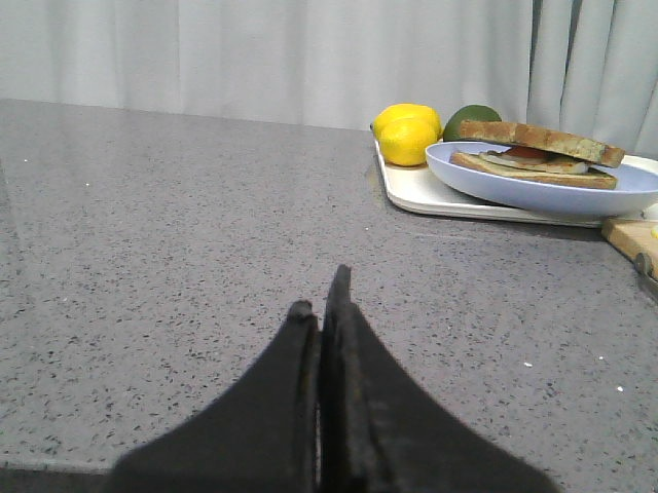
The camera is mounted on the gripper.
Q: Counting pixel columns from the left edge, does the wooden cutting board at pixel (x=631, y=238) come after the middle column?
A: Yes
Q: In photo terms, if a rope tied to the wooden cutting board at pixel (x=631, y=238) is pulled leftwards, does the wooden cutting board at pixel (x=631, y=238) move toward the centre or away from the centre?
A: Toward the centre
